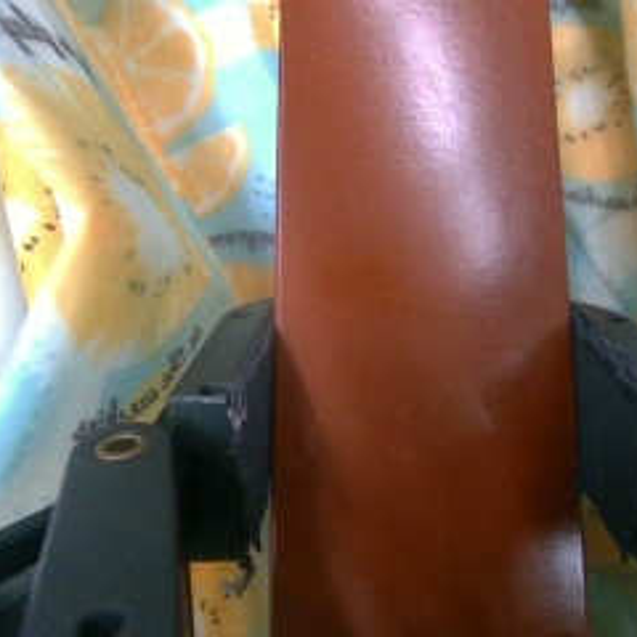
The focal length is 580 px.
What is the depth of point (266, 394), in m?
0.087
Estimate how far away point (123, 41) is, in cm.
15.2
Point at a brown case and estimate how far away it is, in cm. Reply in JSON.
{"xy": [418, 330], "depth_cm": 9.2}
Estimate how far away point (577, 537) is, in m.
0.087
